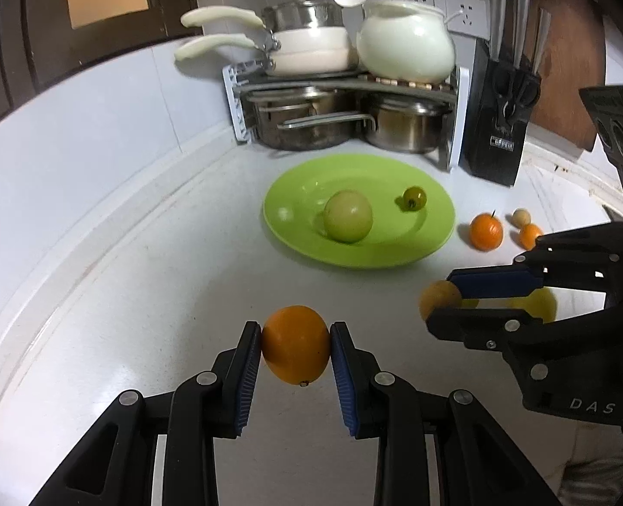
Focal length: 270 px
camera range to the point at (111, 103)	24.4 centimeters
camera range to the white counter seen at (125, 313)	22.2 centimeters
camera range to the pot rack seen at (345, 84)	33.6 centimeters
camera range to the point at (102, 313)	22.1 centimeters
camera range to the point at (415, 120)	37.5 centimeters
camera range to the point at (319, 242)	25.3 centimeters
